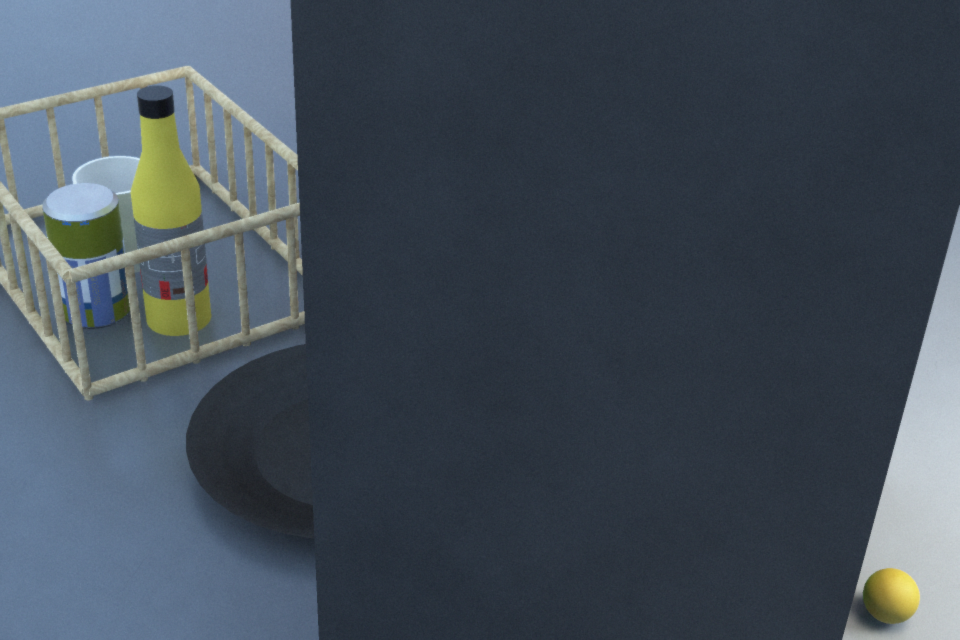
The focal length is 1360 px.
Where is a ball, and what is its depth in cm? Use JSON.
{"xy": [891, 596], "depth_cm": 97.0}
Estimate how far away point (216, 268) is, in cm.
135.6
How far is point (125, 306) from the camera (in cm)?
127.0
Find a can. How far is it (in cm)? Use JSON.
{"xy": [88, 240], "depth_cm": 120.6}
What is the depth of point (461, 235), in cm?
60.0
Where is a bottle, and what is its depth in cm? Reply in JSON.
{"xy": [167, 217], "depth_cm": 118.7}
